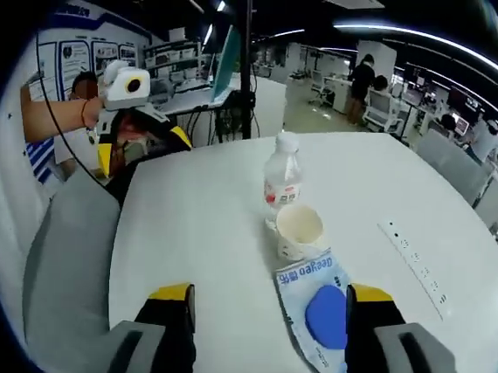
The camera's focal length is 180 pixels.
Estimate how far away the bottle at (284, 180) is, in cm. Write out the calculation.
Real size ≈ 5.4 cm
Edge pixels: (265, 180), (301, 180)
Apparent size = 301 - 265 = 36 px
Distance = focal length · real size / apparent size = 180 · 5.4 / 36 = 27.0 cm
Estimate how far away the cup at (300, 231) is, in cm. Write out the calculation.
Real size ≈ 6.3 cm
Edge pixels: (277, 233), (323, 230)
Apparent size = √((323 - 277)² + (233 - 230)²) = 46 px
Distance = focal length · real size / apparent size = 180 · 6.3 / 46 = 24.7 cm
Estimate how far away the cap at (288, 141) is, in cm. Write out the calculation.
Real size ≈ 2.9 cm
Edge pixels: (276, 141), (298, 141)
Apparent size = 298 - 276 = 22 px
Distance = focal length · real size / apparent size = 180 · 2.9 / 22 = 23.7 cm
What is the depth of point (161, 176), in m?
0.455
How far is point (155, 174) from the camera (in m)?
0.461
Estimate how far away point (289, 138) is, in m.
0.232
